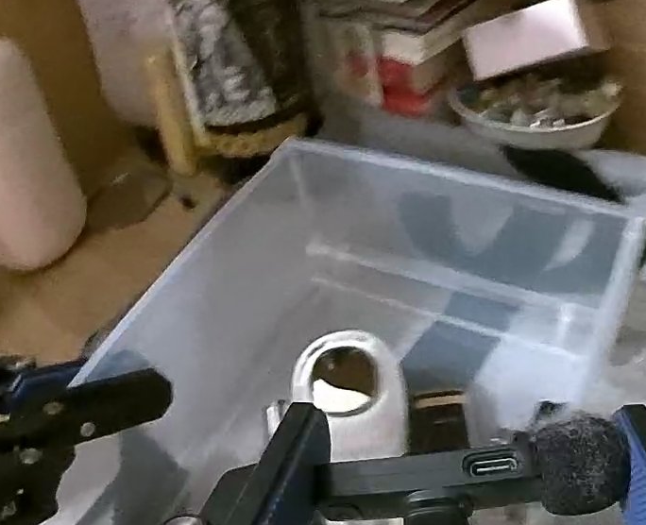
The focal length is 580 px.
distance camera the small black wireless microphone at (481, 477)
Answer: 10.0 centimeters
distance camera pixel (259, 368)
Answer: 27.4 centimeters
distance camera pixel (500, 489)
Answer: 9.9 centimeters
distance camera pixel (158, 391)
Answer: 19.8 centimeters
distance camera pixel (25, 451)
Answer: 13.9 centimeters
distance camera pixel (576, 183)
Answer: 31.2 centimeters
